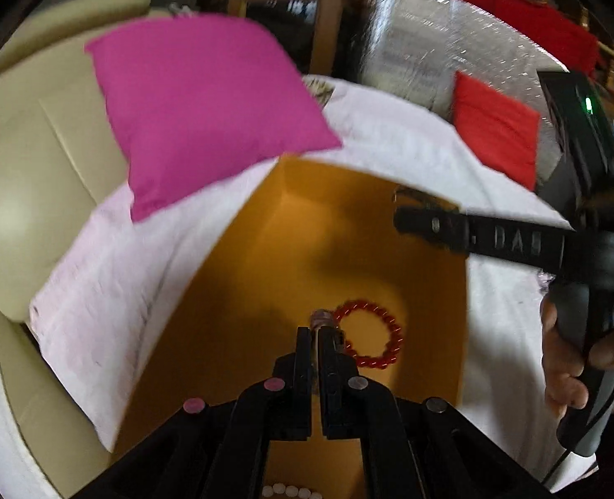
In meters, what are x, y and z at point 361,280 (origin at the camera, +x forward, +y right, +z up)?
(0.236, 0.052, -0.029)

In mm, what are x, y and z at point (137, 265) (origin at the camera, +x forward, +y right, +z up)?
(238, -188, -14)

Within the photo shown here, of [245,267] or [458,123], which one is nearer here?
[245,267]

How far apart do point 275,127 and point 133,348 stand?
346 millimetres

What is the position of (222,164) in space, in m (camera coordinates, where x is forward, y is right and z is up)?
(0.323, -0.115, 0.117)

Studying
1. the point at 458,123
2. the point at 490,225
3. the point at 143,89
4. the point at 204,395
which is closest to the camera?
the point at 490,225

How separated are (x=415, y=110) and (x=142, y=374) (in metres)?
0.76

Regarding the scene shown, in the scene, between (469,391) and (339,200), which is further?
(339,200)

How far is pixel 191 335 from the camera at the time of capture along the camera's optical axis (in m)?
0.18

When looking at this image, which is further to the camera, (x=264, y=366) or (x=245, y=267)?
(x=245, y=267)

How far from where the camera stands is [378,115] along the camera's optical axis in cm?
53.6

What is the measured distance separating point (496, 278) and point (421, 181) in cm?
21.6

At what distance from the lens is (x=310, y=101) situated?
416 millimetres

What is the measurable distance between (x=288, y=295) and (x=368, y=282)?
0.252 ft

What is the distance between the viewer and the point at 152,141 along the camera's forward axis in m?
0.25

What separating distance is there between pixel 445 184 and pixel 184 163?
44.3 centimetres

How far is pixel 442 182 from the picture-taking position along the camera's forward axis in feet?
1.40

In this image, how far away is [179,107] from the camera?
0.26m

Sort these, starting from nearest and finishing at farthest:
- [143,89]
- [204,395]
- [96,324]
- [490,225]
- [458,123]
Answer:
[490,225] < [204,395] < [96,324] < [143,89] < [458,123]

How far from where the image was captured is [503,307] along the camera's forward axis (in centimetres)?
23.7

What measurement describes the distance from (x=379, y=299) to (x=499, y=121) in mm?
929

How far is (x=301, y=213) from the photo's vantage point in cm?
29.3

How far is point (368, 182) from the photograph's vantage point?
0.26 meters
